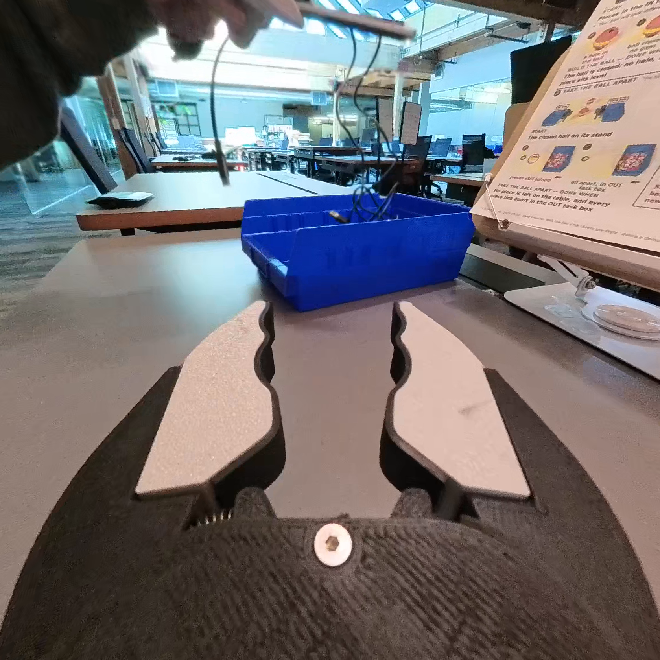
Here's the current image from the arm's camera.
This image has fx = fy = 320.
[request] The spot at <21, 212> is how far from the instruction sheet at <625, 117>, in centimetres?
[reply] 611.7 cm.
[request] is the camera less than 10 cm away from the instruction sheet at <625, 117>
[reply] No.
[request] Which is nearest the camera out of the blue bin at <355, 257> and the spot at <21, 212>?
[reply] The blue bin at <355, 257>.
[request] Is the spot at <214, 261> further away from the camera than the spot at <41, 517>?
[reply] Yes.
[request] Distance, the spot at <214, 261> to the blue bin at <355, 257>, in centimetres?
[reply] 29.1 cm.
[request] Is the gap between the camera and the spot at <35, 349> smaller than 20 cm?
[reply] No.
